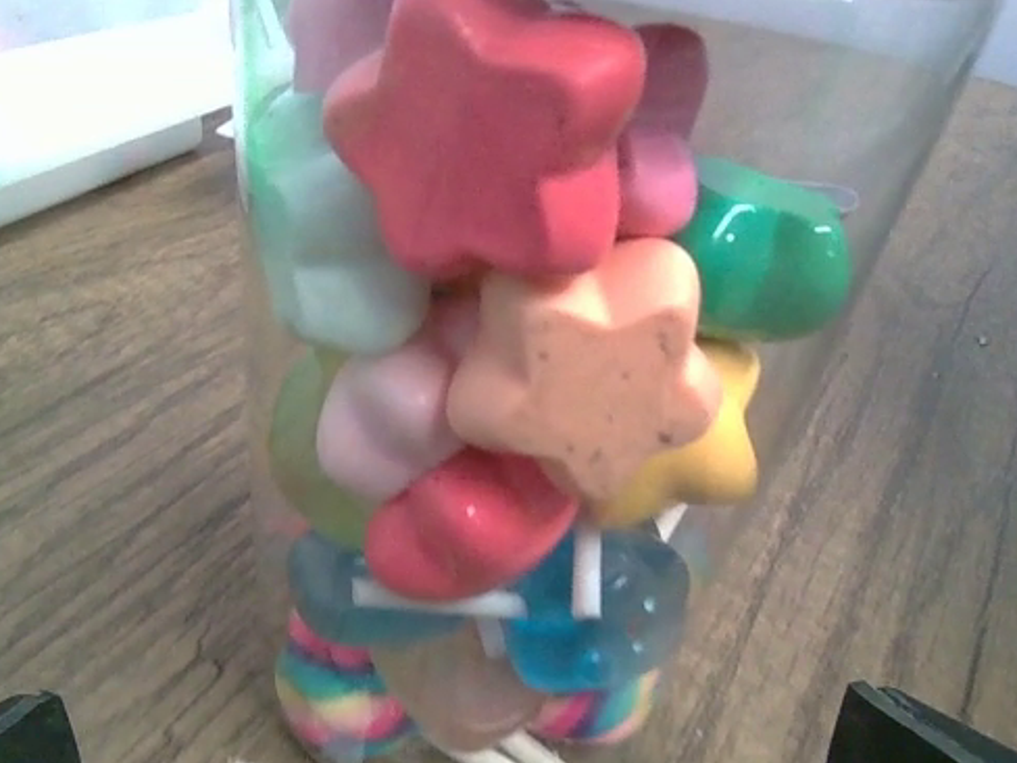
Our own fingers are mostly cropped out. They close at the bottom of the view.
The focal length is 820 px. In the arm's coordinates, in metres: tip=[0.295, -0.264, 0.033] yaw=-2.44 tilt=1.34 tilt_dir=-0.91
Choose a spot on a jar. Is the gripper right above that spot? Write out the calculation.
Jar: at (576, 186)
Where the gripper would land: (453, 742)
Offset right in the picture ≈ 0.000 m
Offset up in the picture ≈ 0.001 m
Picture right, in the arm's axes = (cos(yaw), sin(yaw)) = (cos(-2.44), sin(-2.44)) = (-0.764, -0.645)
Picture up, in the arm's axes = (-sin(yaw), cos(yaw)) = (0.645, -0.764)
Move = offset right * picture right + offset up * picture up = 0.000 * (-0.764, -0.645) + 0.001 * (0.645, -0.764) = (0.001, -0.001) m
New position = tip + move = (0.295, -0.264) + (0.001, -0.001) = (0.296, -0.265) m
Distance to move = sqrt(0.001^2 + (-0.001)^2) = 0.001 m
Lined up (within 0.02 m)? 0.001 < 0.02, so yes
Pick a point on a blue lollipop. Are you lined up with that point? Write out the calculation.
Blue lollipop: at (321, 568)
Where the gripper would land: (453, 742)
Offset right in the picture ≈ -0.016 m
Offset up in the picture ≈ 0.010 m
Picture right, in the arm's axes = (cos(yaw), sin(yaw)) = (cos(-2.44), sin(-2.44)) = (-0.764, -0.645)
Picture up, in the arm's axes = (-sin(yaw), cos(yaw)) = (0.645, -0.764)
Move = offset right * picture right + offset up * picture up = -0.016 * (-0.764, -0.645) + 0.010 * (0.645, -0.764) = (0.019, 0.003) m
New position = tip + move = (0.295, -0.264) + (0.019, 0.003) = (0.314, -0.261) m
Distance to move = sqrt(0.019^2 + 0.003^2) = 0.019 m
Lined up (within 0.02 m)? 0.019 < 0.02, so yes
